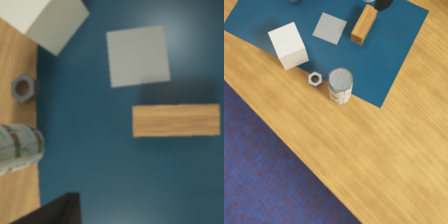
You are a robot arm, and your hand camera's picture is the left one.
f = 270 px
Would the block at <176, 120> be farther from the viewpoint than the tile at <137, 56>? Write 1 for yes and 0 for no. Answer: 0
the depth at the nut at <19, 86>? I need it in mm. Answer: Depth: 323 mm.
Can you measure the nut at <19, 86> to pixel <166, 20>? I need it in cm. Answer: About 19.9 cm, straight-line.
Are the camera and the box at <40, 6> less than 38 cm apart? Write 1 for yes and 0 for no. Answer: 1
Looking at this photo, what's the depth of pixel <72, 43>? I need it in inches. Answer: Around 12.7 in.
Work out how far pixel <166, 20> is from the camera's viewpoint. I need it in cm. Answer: It's about 30.4 cm away.
